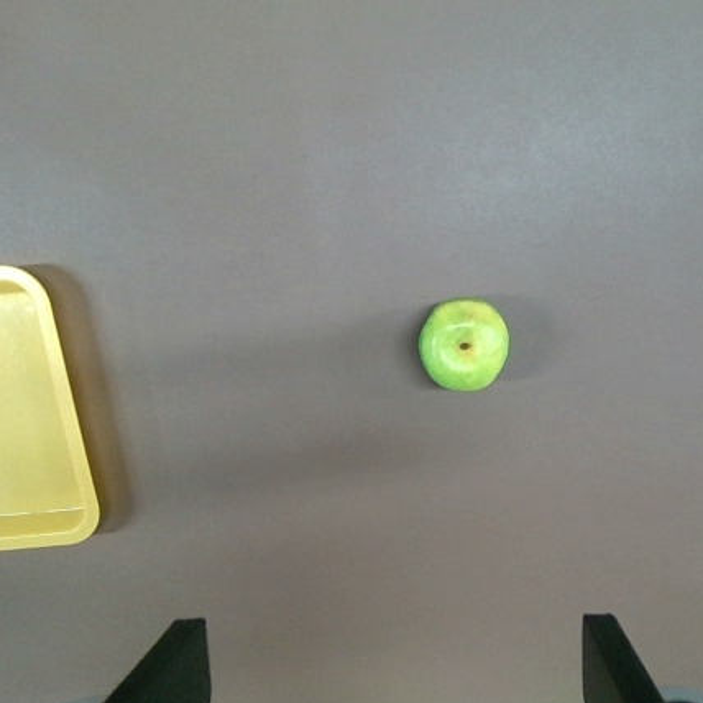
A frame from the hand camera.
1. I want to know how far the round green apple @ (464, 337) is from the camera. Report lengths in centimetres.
Somewhere near 51.7 centimetres.
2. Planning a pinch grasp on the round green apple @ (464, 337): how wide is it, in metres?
0.073 metres wide.
